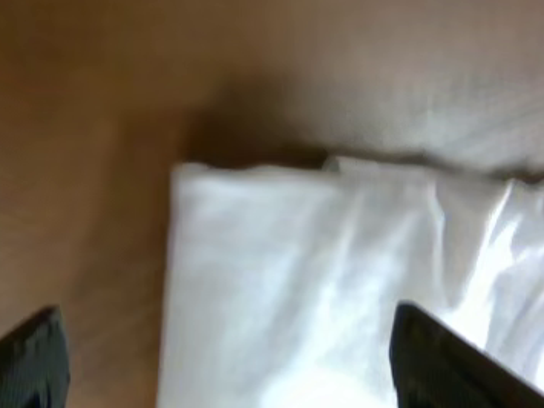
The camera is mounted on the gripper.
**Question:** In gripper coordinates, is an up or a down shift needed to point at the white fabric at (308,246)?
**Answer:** Down.

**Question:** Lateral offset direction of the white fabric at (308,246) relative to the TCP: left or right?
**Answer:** Right.

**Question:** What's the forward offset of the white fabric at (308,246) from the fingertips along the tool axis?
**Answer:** 10.4 centimeters.

